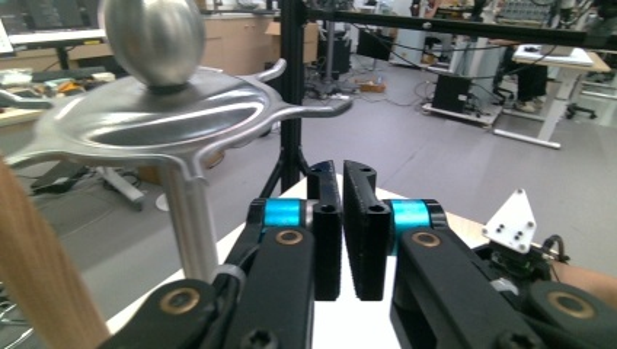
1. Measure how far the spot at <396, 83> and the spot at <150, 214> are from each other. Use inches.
138.9 inches.
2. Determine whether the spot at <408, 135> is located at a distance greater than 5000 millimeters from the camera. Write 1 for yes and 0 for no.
0
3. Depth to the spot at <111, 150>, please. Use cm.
9.1 centimeters.
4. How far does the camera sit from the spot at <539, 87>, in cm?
341.4 centimeters.
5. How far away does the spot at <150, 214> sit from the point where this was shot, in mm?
1652 millimeters.
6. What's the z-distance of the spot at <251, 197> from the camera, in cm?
183.4 centimeters.
